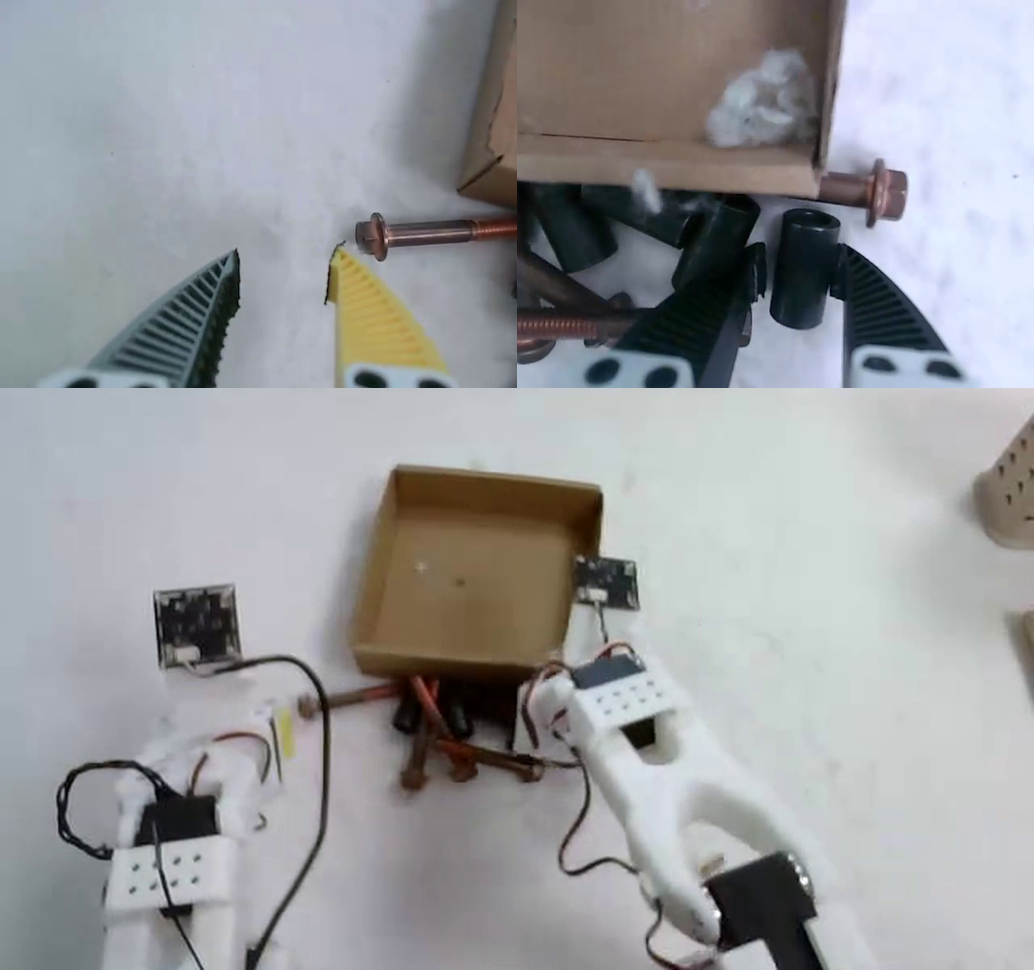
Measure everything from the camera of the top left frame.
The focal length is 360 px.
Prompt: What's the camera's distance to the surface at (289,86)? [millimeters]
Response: 214

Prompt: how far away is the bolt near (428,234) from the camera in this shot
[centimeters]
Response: 16.9

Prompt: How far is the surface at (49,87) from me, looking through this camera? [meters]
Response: 0.220

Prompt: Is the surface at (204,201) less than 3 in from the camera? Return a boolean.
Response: False

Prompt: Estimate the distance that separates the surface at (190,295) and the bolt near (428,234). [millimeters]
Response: 117

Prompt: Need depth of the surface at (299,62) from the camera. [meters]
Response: 0.218

